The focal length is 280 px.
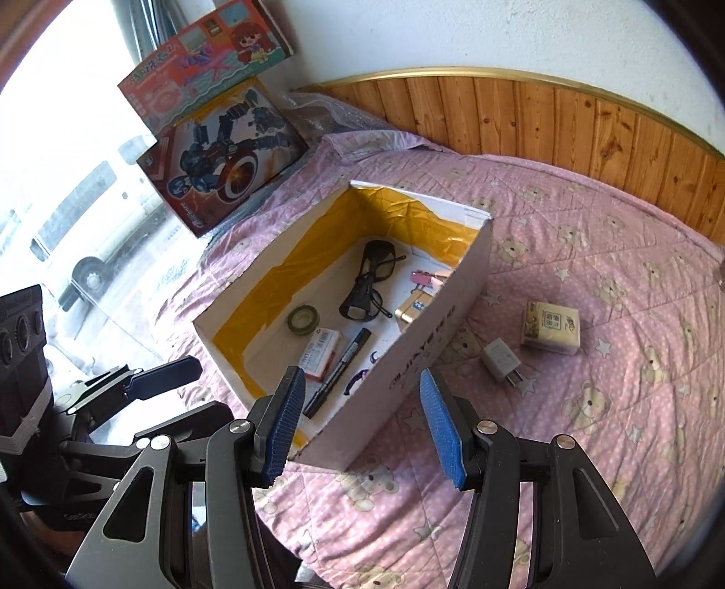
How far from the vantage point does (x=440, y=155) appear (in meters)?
0.613

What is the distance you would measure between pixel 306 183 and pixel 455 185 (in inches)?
15.05

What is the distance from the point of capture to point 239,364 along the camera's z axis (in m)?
0.358

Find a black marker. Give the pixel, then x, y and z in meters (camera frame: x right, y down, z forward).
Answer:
[336, 375], at (-0.028, 0.092, 0.331)

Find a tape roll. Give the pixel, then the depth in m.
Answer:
(303, 320), 0.402 m

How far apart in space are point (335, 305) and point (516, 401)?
276 mm

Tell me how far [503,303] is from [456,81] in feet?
1.689

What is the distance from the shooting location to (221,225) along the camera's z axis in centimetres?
63.0

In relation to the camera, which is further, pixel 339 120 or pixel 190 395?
pixel 339 120

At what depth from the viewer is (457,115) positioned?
0.530m

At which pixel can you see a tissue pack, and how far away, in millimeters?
[550, 327], 266 millimeters

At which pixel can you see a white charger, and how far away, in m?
(500, 362), 0.270 m

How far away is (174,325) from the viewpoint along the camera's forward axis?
500 mm

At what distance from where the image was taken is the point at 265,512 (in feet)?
0.797

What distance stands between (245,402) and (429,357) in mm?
186

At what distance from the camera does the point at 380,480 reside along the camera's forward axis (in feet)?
0.810

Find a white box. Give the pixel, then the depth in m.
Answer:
(435, 335), 0.261 m

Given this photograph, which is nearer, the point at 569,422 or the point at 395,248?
the point at 569,422

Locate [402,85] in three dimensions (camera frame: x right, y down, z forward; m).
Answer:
(0.110, -0.542, 0.548)

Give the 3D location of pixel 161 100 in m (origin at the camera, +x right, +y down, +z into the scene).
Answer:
(-0.582, -0.586, 0.501)

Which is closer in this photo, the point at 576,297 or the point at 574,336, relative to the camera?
the point at 574,336

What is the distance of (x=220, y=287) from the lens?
1.725 ft
